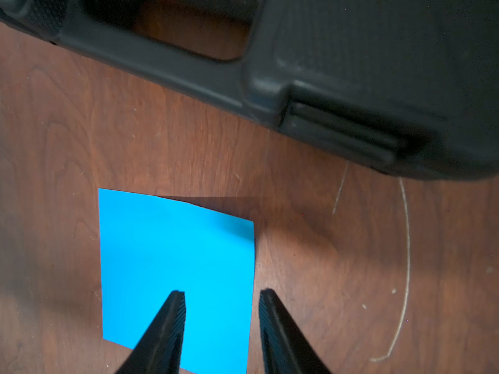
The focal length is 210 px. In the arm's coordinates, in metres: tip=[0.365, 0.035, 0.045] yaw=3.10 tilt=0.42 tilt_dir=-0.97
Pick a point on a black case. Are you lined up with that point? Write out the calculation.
Black case: at (399, 83)
Spot straight below the gripper: (240, 263)
Error right in the picture ≈ 0.048 m
Error up in the picture ≈ 0.077 m
Picture right, in the arm's axes = (cos(yaw), sin(yaw)) = (cos(3.10), sin(3.10)) = (-0.999, 0.042)
Picture up, in the arm's axes = (-sin(yaw), cos(yaw)) = (-0.042, -0.999)
Move = error right × picture right + error up × picture up = 0.048 × (-0.999, 0.042) + 0.077 × (-0.042, -0.999) = (-0.051, -0.075) m
Goal = tip + move = (0.365, 0.035) + (-0.051, -0.075) = (0.314, -0.040) m
Distance to move = √((-0.051)² + (-0.075)²) = 0.091 m
Lined up (within 0.02 m)? 0.091 ≥ 0.02, so no
